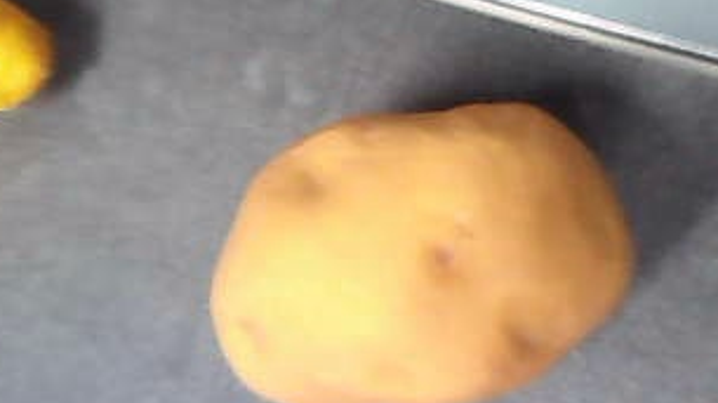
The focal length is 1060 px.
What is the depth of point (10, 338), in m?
0.304
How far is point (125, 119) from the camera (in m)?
0.288
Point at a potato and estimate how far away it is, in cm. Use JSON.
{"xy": [427, 260], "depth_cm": 19.9}
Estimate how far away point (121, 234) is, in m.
0.290
